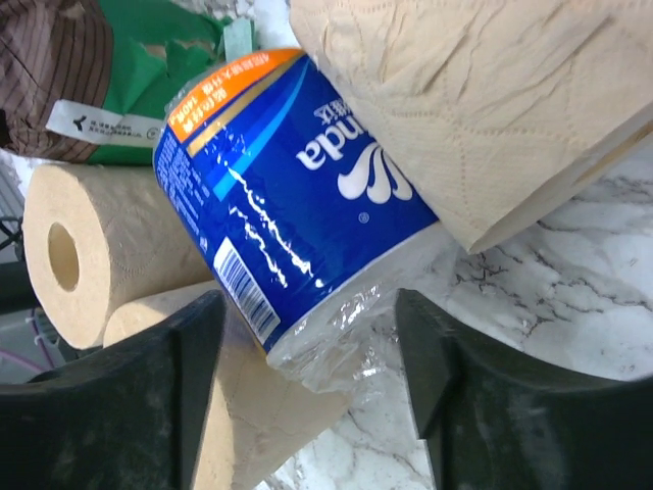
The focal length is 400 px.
Q: In a 180-degree rotated copy of this photo, is the gripper to the right of the tan-brown paper towel roll at column 504, row 104?
A: yes
Q: Which way, left or right, is the wrong direction to pan the camera to centre the tan-brown paper towel roll at column 504, row 104?
A: left
Q: A vertical line starts at the photo's centre and slides sideways. To cross the green snack bag at column 96, row 68 before reaching a side edge, which way should it slide, right or left?
A: left
